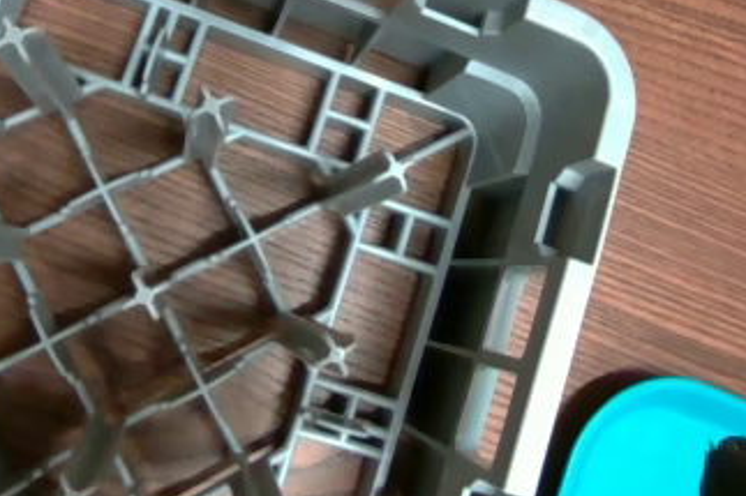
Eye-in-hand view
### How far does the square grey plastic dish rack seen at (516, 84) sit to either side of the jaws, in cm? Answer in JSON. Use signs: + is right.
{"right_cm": 6}

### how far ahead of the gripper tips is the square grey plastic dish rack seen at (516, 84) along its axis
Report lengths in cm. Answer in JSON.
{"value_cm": 17}

